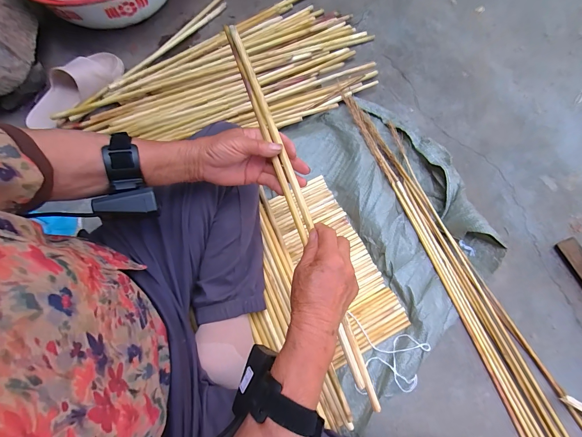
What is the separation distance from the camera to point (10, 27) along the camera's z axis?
0.64 metres

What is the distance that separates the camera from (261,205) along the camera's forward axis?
563 millimetres

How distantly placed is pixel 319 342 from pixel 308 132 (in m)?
0.45

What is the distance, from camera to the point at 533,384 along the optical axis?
1.556 ft

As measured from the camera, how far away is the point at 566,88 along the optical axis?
0.68m

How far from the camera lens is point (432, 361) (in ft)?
1.60

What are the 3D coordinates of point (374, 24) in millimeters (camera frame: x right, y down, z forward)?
(211, -492, 741)

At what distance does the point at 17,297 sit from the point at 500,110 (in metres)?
0.84

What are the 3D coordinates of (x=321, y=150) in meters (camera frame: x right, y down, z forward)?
(0.065, -0.143, 0.614)

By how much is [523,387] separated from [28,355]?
2.101ft

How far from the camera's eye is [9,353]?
16.8cm

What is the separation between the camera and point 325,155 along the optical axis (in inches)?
23.96

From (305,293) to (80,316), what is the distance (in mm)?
192

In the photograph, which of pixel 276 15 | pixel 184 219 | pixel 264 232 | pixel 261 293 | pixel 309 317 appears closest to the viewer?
pixel 309 317

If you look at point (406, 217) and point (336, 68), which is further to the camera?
point (336, 68)

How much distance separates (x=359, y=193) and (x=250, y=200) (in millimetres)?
213

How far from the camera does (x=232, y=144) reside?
364 millimetres

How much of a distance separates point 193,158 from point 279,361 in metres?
0.25

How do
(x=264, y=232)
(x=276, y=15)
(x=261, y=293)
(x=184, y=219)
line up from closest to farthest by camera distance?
(x=184, y=219)
(x=261, y=293)
(x=264, y=232)
(x=276, y=15)

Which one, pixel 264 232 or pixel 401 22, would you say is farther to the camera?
pixel 401 22

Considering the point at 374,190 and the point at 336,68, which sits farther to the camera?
the point at 336,68

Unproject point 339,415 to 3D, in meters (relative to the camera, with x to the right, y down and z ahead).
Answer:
(0.073, 0.294, 0.437)

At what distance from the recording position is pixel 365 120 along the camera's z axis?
0.64 m
